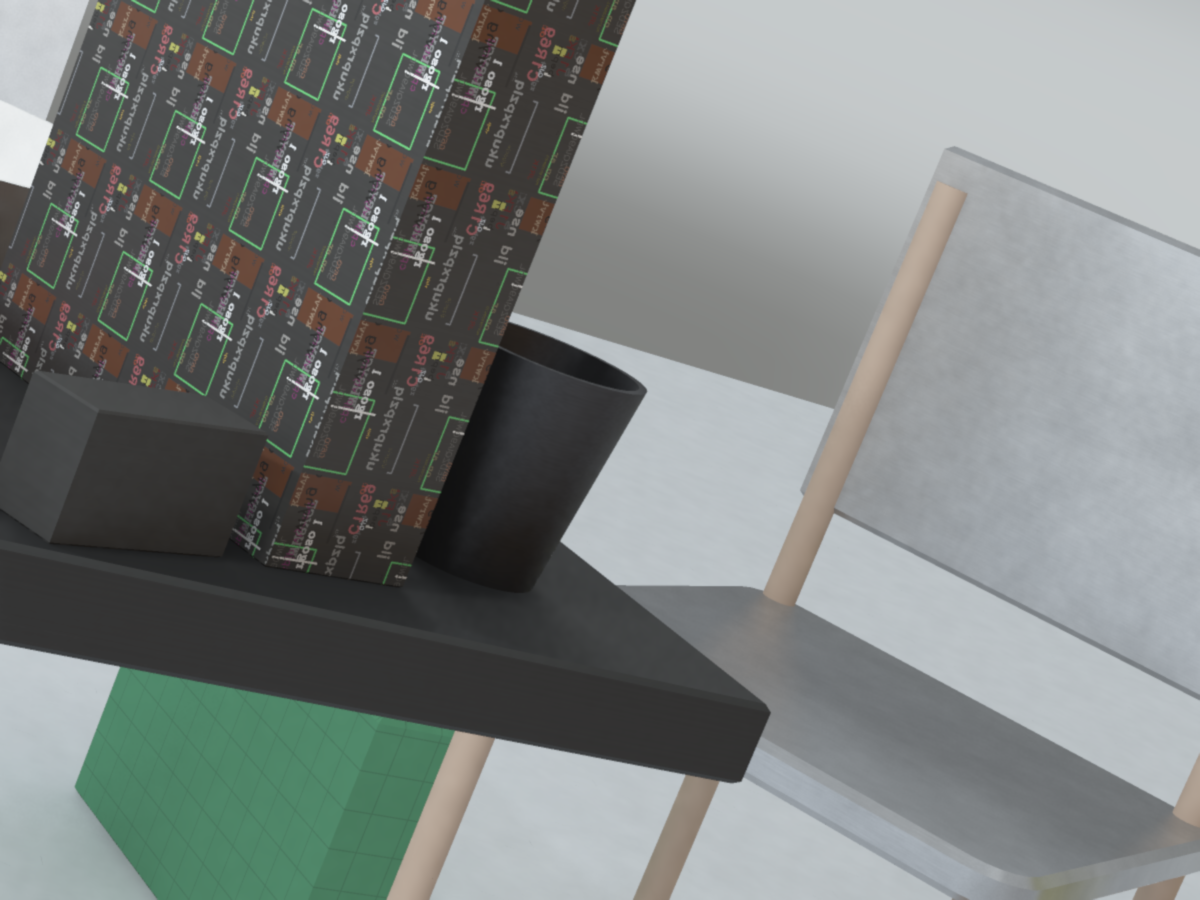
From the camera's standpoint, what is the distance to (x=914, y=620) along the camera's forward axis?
485.5cm

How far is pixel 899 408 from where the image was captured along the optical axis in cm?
219.2

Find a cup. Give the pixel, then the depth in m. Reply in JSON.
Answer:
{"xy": [527, 459], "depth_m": 0.911}

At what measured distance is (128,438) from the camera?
0.782m

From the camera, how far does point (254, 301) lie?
2.840ft

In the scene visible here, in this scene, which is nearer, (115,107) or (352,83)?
(352,83)

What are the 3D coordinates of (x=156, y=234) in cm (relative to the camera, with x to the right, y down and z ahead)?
(-14.6, -7.1, 90.8)

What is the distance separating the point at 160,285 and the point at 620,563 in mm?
3475

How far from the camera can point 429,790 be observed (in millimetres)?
2187

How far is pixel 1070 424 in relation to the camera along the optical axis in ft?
6.948

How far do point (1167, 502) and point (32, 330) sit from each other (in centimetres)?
128.9

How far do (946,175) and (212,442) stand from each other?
4.729 feet

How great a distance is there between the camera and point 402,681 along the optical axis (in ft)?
2.772

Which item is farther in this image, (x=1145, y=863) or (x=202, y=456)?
(x=1145, y=863)

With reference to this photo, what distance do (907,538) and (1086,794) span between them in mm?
277

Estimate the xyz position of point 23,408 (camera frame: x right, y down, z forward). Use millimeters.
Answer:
(-165, -12, 787)

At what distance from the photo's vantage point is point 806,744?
1827 mm

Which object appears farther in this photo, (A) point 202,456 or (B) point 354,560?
(B) point 354,560
